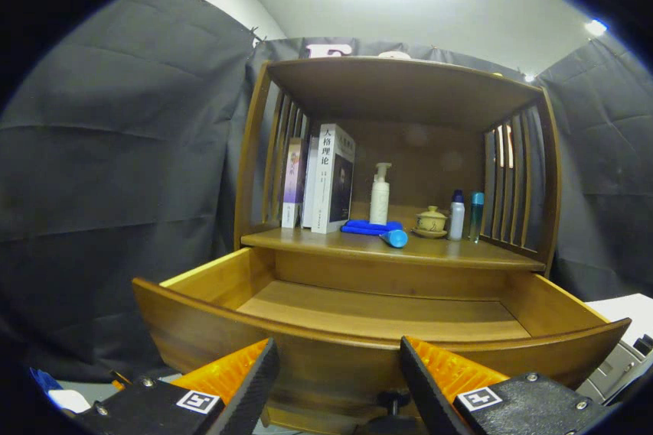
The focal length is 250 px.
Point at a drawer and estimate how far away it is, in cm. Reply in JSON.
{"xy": [337, 305], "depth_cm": 41.9}
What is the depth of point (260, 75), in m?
0.35
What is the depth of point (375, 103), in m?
0.53
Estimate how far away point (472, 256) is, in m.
0.38
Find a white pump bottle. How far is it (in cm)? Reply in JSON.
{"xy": [381, 189], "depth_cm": 59.2}
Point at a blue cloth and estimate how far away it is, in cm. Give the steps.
Pixel: (357, 227)
Opposite edges: (341, 227), (402, 228)
Span in the image = √((402 - 341)² + (228 - 227)²) = 61 px
Actual span ≈ 14.3 cm
Depth = focal length · actual span / span in the image = 250 · 14.3 / 61 = 58.6 cm
